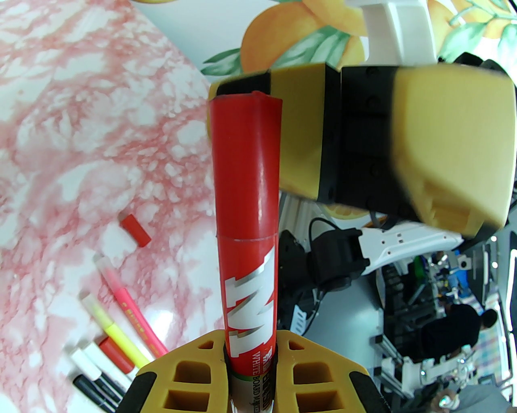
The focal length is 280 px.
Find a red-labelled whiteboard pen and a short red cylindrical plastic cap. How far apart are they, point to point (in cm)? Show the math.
Red-labelled whiteboard pen: at (244, 122), depth ≈ 5.3 cm
Short red cylindrical plastic cap: at (244, 141), depth ≈ 5.4 cm
Offset across the image ≈ 0.4 cm
Depth offset = 5.4 - 5.3 = 0.1 cm
Distance = sqrt(offset across the image^2 + depth offset^2) = sqrt(0.4^2 + 0.1^2) = 0.4 cm
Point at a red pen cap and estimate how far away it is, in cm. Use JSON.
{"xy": [110, 349], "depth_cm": 19.9}
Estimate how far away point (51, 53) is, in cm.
25.6
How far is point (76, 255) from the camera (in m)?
0.223
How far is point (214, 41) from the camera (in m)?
0.522
